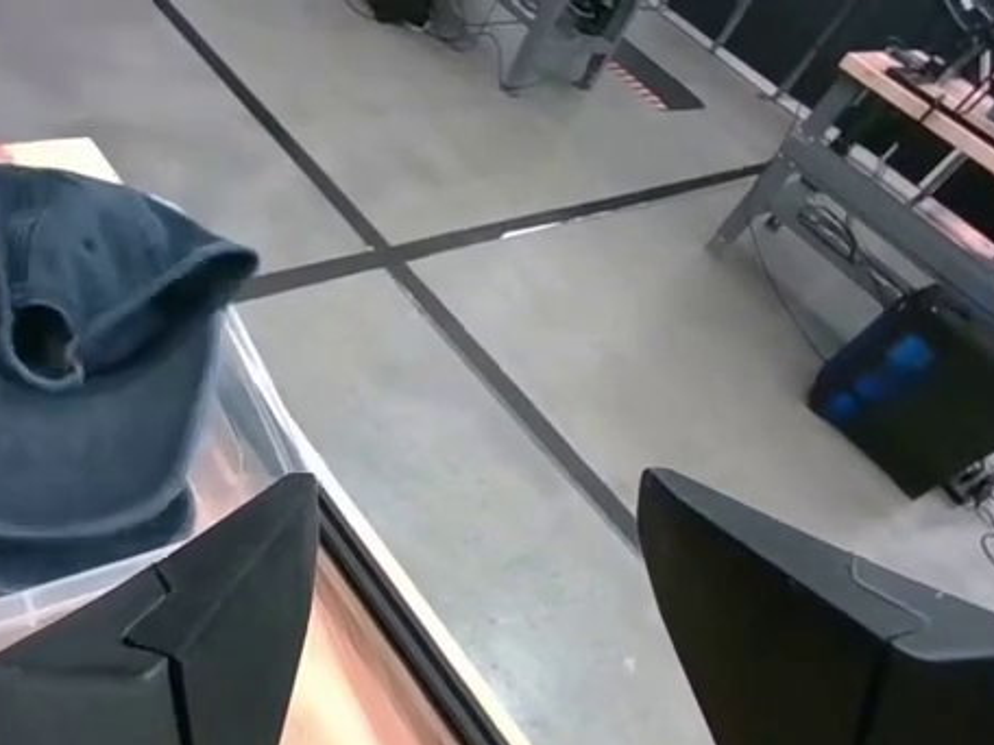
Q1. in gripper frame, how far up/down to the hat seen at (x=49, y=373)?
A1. 0.058 metres down

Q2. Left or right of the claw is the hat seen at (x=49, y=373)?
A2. left

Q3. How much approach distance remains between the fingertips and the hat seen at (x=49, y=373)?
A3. about 0.230 metres

